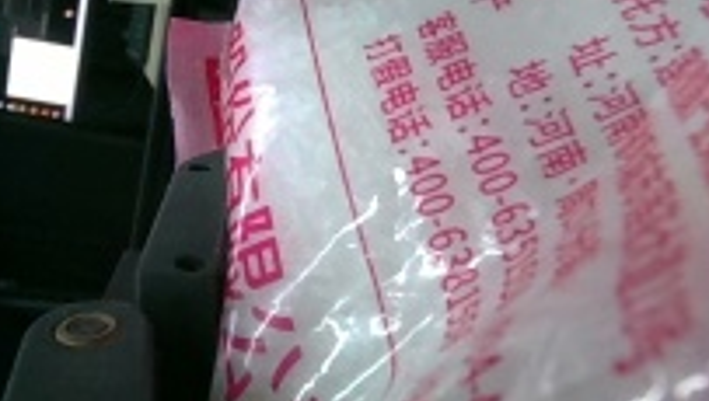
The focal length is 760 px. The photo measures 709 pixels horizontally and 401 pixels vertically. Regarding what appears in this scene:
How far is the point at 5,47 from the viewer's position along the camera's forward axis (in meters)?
1.77

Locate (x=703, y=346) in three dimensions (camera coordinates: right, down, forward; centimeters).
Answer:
(2.5, 1.1, 5.7)

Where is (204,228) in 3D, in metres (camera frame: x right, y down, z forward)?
(-0.019, 0.004, 0.094)

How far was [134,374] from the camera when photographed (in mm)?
68

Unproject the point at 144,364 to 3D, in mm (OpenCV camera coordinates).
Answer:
(-20, 15, 70)

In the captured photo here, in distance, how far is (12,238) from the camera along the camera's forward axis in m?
1.96

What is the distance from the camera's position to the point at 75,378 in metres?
0.07

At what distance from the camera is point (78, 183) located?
76.04 inches

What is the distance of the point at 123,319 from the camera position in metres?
0.08

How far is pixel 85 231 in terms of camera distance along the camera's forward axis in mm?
1965

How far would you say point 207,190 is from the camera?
103 mm

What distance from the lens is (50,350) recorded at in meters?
0.07
